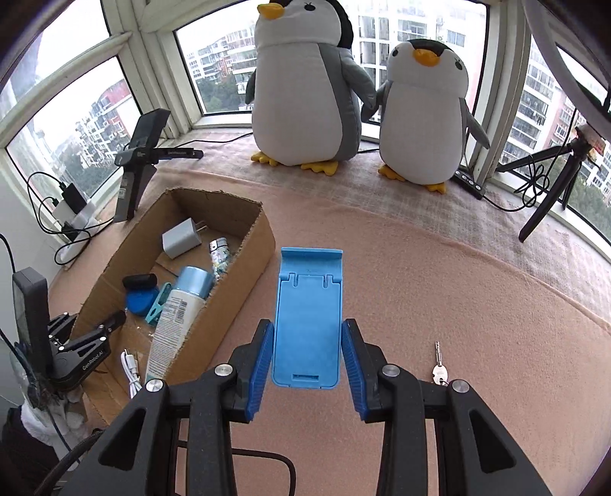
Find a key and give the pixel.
(439, 368)

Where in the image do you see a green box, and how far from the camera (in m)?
not in the image

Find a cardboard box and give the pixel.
(252, 267)

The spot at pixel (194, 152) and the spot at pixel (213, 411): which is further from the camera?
the spot at pixel (194, 152)

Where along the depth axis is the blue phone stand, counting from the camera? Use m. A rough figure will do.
0.12 m

